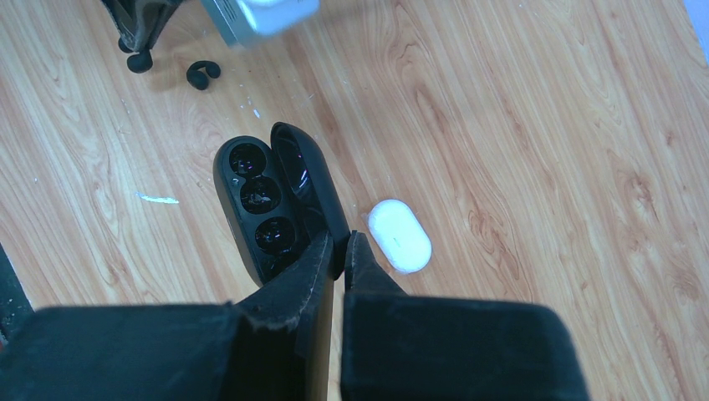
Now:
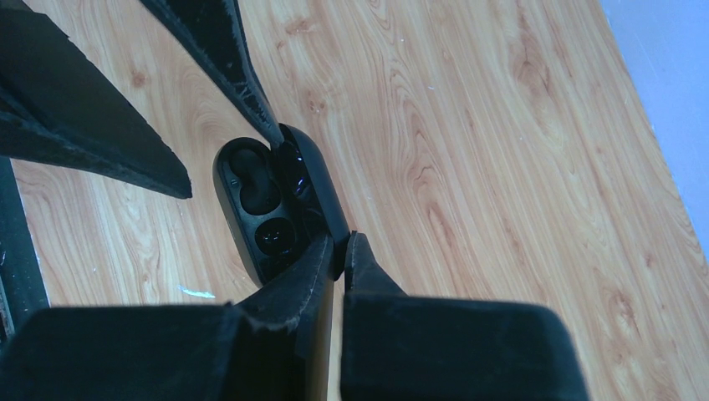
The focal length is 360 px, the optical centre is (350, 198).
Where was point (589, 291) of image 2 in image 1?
[602, 175]
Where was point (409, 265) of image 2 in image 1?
[397, 155]
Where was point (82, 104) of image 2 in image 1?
moved
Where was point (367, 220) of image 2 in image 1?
[345, 108]
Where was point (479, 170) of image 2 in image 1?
[472, 45]
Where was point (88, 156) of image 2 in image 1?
moved
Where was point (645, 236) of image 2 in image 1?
[666, 112]
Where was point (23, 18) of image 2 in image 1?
moved
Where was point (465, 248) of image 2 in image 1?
[460, 134]
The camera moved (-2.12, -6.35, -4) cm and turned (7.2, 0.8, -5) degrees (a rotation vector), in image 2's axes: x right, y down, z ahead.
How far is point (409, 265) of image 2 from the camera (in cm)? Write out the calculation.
Match in image 1: (397, 155)
Lens distortion: small
Corrected for the turn = (397, 155) rotated by (-7.2, -0.8, 5) degrees = (393, 204)
Parallax in y = 204 - 265 = -61 px
Pixels from centre = 204 - 198 = 6 px
Depth = (focal length × move down - pixels from centre × move ahead) / parallax = (360 × (-6.35) - 6 × (-4)) / (-61) = (-2286 - (-24)) / (-61) = -2262 / (-61) = 37.1 cm
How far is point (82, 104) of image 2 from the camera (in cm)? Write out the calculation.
Match in image 1: it moved, so can't triangulate
Estimated depth ≈ 9.8 cm
